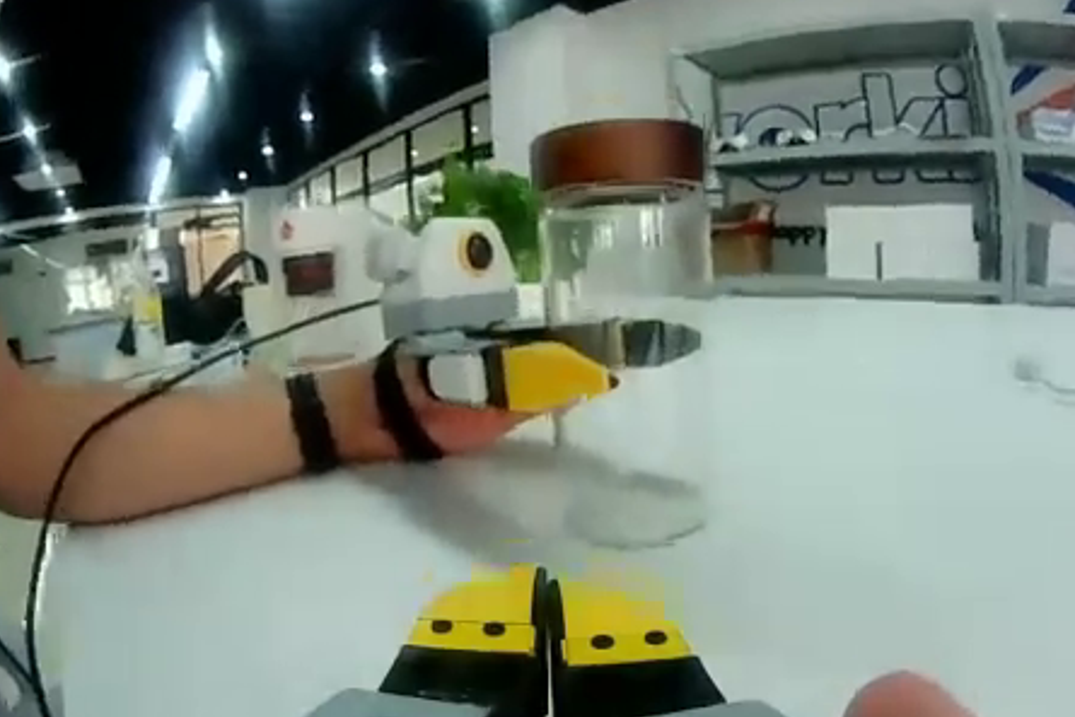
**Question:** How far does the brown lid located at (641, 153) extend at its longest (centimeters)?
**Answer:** 7 centimeters.

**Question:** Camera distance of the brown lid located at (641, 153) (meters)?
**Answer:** 0.18 meters.

